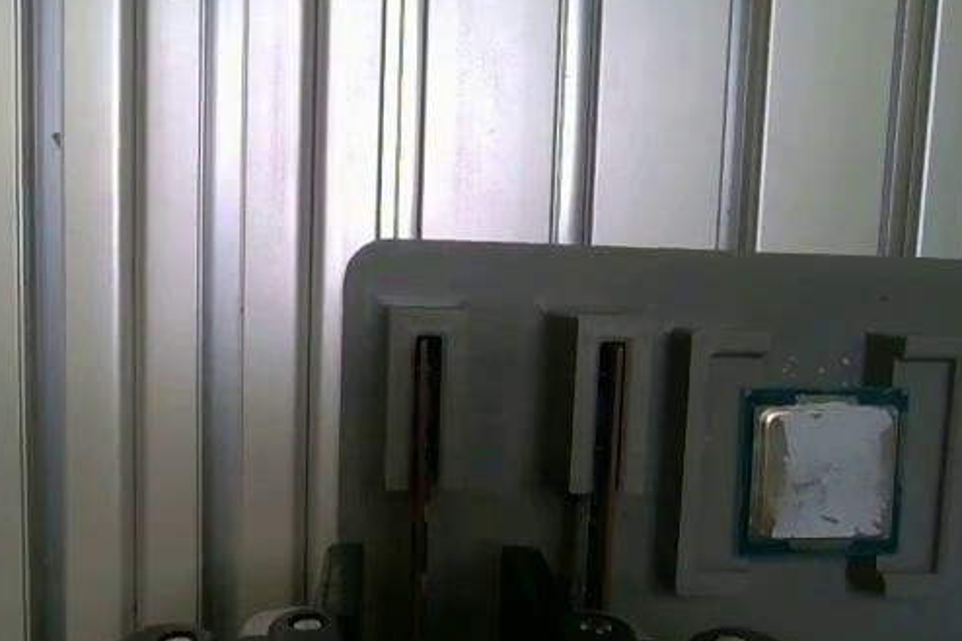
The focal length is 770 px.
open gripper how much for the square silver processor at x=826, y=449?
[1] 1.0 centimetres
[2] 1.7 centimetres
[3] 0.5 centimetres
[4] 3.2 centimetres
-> [4]
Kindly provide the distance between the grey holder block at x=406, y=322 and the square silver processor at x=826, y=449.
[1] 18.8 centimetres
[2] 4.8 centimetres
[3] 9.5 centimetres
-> [3]
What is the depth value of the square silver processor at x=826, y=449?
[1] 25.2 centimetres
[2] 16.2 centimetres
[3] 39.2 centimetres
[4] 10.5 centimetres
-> [2]
